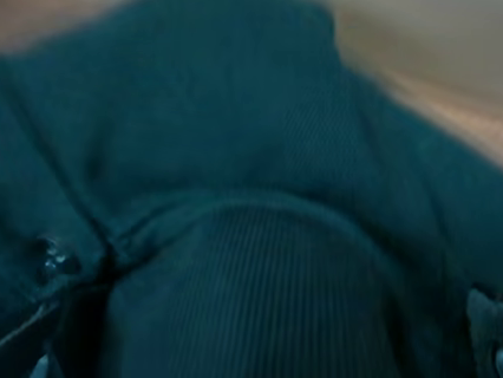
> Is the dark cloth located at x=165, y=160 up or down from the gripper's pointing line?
Down.
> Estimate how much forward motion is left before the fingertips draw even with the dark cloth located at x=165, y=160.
Roughly 12.8 centimetres.
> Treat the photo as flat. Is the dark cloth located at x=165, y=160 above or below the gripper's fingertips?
Above.
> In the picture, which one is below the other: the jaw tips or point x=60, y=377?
Point x=60, y=377.
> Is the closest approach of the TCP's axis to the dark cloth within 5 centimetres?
Nope.
